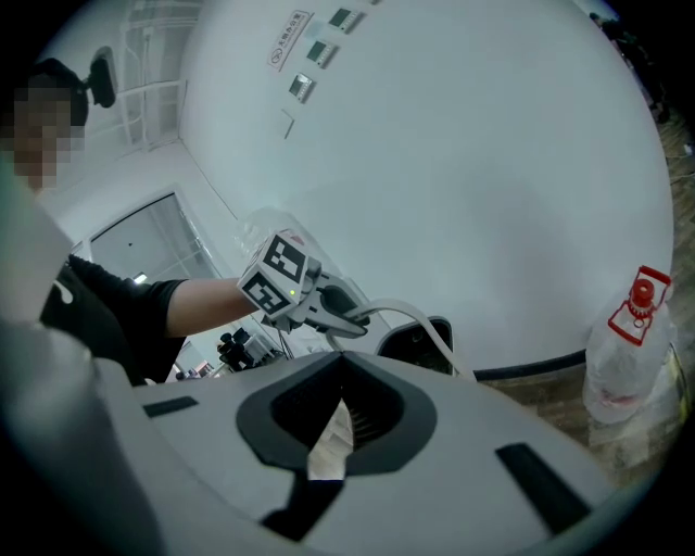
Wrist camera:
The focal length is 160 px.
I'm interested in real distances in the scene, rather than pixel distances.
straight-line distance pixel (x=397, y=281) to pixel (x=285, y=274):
20.3 inches
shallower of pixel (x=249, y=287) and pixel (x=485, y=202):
Pixel (x=249, y=287)
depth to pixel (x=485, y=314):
18.4 inches
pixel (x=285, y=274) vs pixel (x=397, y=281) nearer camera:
Pixel (x=285, y=274)
